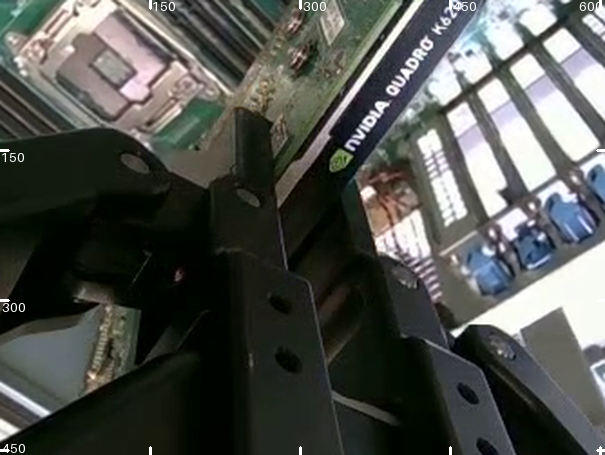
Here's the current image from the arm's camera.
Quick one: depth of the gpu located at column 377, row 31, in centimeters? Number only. 12.5
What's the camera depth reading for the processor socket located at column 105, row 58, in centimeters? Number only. 37.6
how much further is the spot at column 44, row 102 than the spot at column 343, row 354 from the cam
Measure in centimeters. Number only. 27.3
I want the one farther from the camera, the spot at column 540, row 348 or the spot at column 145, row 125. spot at column 540, row 348
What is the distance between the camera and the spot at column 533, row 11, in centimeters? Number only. 36.9
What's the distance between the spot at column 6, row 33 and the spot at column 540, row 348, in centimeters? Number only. 36.7
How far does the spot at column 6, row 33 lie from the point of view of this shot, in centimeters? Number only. 36.7
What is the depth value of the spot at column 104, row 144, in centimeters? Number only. 10.6
